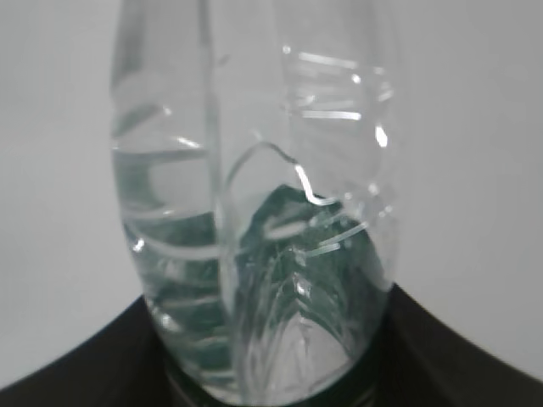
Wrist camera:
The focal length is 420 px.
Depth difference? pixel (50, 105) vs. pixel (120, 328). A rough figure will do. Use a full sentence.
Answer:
Depth-wise, pixel (50, 105) exceeds pixel (120, 328) by 23 centimetres.
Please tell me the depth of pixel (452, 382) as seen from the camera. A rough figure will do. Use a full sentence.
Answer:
From the viewpoint of this photo, pixel (452, 382) is 6 centimetres away.
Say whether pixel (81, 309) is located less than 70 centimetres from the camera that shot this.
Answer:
yes
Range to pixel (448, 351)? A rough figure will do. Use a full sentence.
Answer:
Pixel (448, 351) is at a depth of 7 centimetres.
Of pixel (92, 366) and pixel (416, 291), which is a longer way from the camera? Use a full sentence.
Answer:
Between pixel (92, 366) and pixel (416, 291), the more distant from the lens is pixel (416, 291).
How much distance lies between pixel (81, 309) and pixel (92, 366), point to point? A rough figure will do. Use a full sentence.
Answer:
Measured point to point, pixel (81, 309) and pixel (92, 366) are 32 centimetres apart.
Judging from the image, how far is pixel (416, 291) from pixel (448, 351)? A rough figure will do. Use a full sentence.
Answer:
Pixel (448, 351) lies at a distance from pixel (416, 291) of about 29 centimetres.
